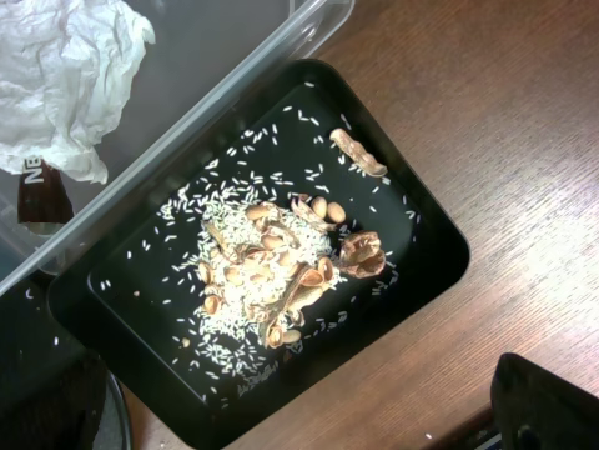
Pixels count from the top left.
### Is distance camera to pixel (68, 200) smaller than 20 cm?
no

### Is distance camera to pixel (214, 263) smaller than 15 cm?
no

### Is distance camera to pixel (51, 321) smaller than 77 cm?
yes

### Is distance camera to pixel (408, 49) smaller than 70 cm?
yes

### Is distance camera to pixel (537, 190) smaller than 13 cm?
no

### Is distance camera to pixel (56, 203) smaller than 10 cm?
no

